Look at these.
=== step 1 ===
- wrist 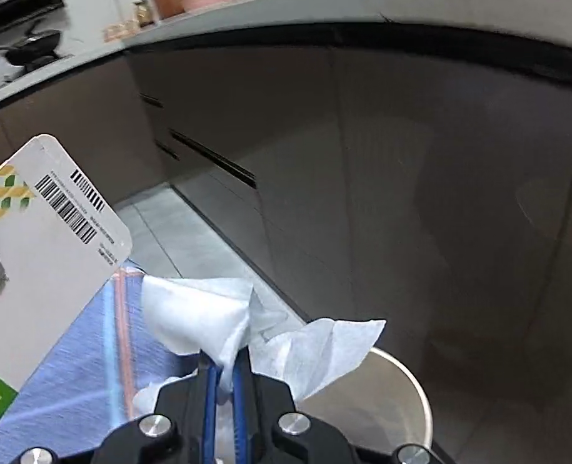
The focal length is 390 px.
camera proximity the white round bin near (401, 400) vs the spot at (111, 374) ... The spot at (111, 374).
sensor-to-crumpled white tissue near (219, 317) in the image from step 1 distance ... 4.4 in.
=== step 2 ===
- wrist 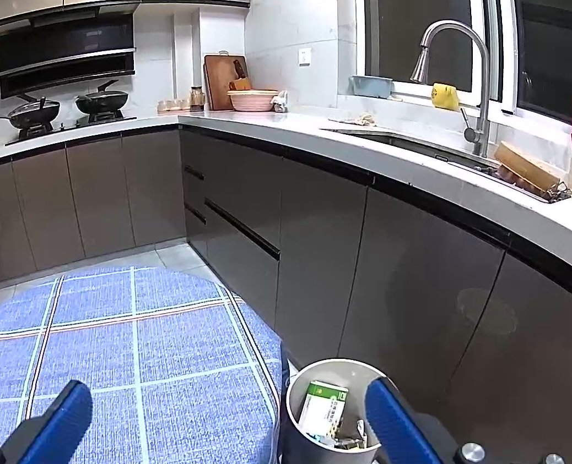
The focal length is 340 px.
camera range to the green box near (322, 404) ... 21.3 in.
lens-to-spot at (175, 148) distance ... 70.5 in.
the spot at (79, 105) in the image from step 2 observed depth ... 64.0 in.
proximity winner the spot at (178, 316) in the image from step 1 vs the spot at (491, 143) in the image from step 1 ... The spot at (178, 316) in the image from step 1.
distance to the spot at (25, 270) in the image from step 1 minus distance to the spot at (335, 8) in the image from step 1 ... -10.9 in.
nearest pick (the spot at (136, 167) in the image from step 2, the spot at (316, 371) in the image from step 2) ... The spot at (316, 371) in the image from step 2.
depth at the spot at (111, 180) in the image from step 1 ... 66.1 in.
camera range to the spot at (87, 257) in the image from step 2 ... 66.9 in.
